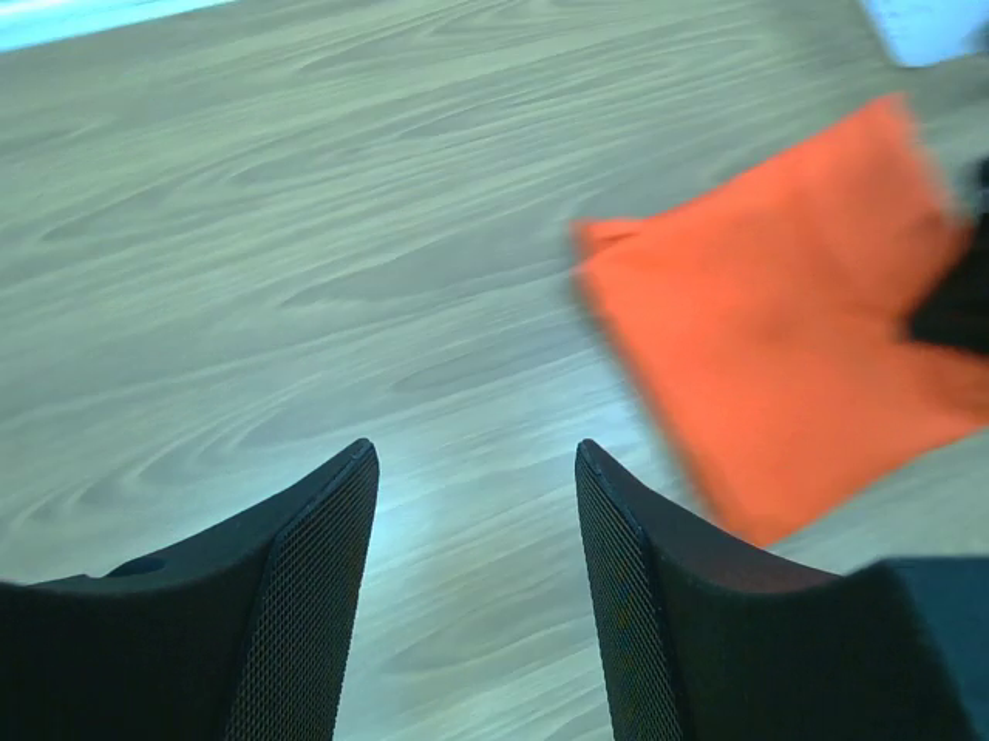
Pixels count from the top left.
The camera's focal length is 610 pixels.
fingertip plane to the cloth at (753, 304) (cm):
19.4
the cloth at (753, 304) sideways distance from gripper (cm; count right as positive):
+16.5
